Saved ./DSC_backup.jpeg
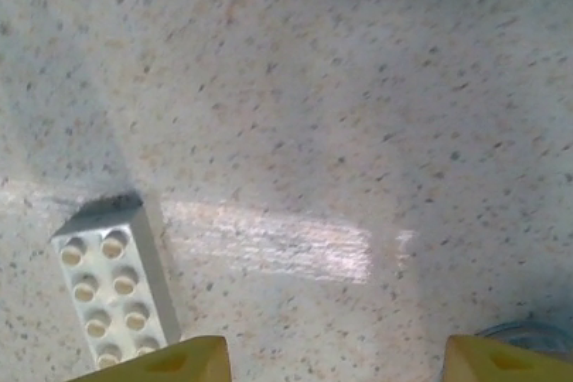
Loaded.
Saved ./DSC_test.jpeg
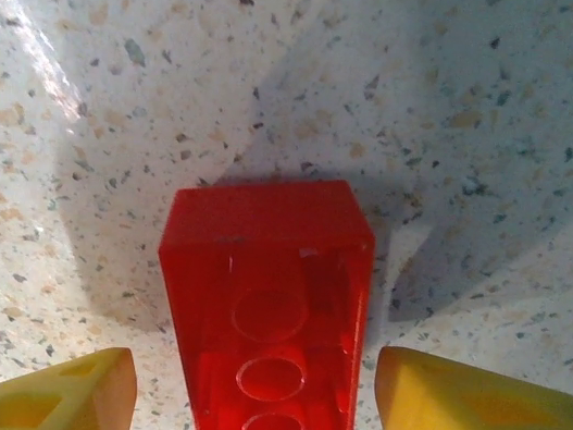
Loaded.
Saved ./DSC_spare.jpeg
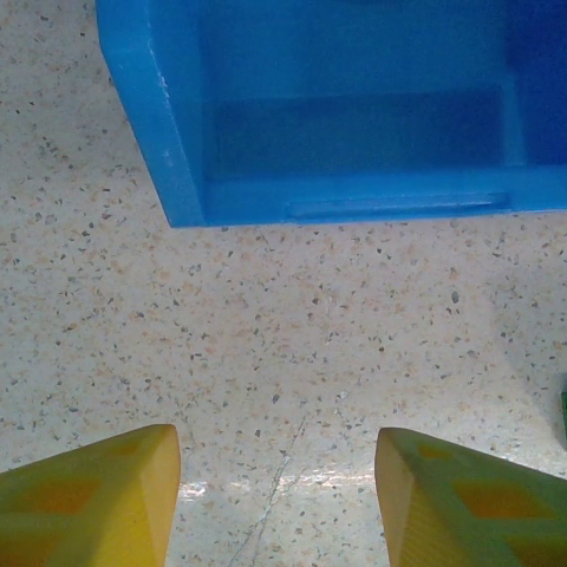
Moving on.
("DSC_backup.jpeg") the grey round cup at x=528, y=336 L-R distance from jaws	0.09 meters to the right
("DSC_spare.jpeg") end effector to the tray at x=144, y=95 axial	0.04 meters
